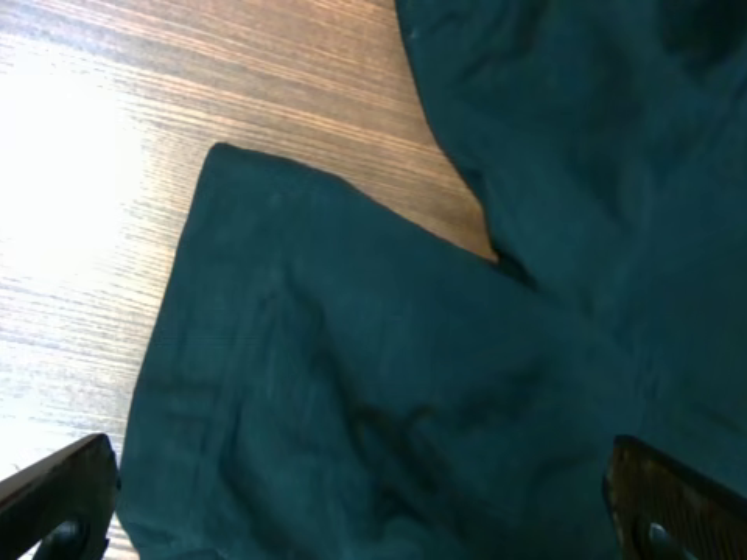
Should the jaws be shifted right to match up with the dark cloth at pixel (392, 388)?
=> yes
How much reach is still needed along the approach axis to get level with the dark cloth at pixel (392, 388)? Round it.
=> around 18 cm
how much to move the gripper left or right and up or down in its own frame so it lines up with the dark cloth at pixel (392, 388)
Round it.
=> right: 2 cm, then down: 12 cm
